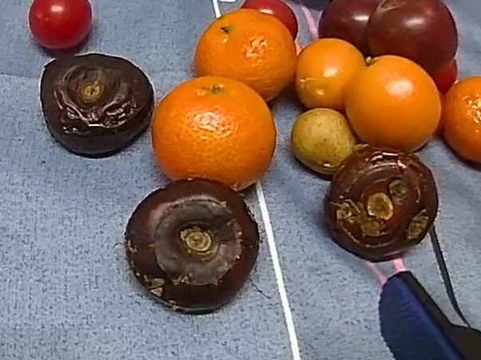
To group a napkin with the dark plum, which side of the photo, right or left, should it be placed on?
right
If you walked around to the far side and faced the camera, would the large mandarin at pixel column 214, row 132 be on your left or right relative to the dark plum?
right
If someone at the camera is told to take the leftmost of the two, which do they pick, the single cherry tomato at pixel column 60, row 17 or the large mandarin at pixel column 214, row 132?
the single cherry tomato
